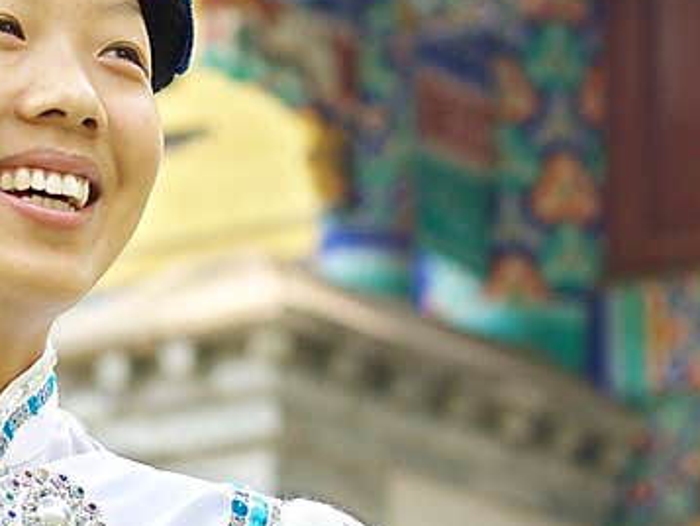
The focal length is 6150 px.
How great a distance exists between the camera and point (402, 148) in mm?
16064

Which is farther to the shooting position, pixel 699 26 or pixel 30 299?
pixel 699 26

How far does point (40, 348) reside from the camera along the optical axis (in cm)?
395

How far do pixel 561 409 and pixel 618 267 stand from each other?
917 millimetres

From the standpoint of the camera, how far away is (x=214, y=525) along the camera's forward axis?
12.9ft

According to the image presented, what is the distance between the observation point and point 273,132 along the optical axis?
53.0 ft

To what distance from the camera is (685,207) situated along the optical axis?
16.6m

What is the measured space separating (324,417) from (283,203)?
118cm

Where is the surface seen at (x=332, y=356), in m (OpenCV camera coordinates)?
(-0.04, 0.23, 15.04)

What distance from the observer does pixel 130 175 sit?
3.85 metres

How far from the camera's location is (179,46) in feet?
13.4

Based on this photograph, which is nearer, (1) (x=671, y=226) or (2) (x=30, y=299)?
(2) (x=30, y=299)

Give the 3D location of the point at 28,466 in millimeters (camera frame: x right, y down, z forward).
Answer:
(-204, 129, 3898)

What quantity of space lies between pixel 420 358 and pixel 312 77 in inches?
32.4

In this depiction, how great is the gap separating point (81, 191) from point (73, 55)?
9cm

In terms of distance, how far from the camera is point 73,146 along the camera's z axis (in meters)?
3.81

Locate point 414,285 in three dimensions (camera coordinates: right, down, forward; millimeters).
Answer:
(170, 59, 16204)

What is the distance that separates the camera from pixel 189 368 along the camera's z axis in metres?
14.9

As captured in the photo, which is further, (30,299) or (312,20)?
(312,20)

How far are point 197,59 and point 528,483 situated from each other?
1.54 meters

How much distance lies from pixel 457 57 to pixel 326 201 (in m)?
0.97
